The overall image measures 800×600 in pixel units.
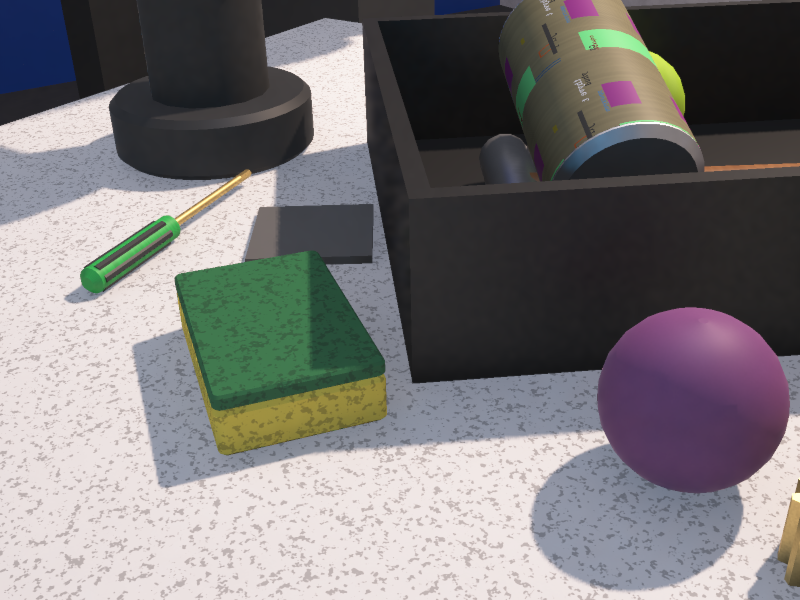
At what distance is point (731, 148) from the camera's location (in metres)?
0.543

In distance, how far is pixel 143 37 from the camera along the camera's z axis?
52.5 cm

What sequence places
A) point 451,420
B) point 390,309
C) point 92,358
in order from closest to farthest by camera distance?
point 451,420 → point 92,358 → point 390,309

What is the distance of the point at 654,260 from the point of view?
333 millimetres

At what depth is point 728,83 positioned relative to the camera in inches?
22.40

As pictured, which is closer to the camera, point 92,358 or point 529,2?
point 92,358

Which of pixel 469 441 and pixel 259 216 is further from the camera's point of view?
pixel 259 216

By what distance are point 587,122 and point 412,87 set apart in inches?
7.65

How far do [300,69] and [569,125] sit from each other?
0.378 meters

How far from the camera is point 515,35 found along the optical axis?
444 mm

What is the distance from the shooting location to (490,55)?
21.51 inches

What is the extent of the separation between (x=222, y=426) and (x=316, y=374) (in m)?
0.035

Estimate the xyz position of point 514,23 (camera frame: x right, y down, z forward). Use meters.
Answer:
(0.055, -0.133, 0.448)

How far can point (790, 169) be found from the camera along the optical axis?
0.327 metres

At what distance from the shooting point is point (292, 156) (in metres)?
0.545

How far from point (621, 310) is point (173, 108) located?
30.3 centimetres

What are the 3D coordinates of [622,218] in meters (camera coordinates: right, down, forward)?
(0.077, -0.028, 0.323)
